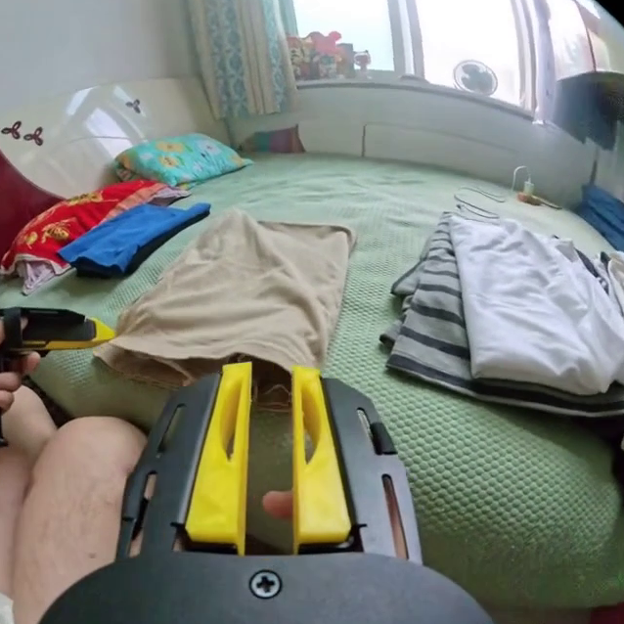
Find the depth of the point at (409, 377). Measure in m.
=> 0.220m
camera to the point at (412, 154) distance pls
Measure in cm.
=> 126.3cm
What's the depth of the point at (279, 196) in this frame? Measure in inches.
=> 25.9in
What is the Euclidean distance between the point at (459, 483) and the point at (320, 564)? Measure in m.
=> 0.164m
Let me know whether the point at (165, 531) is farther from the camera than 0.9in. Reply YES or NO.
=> YES
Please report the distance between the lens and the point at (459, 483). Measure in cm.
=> 14.9cm
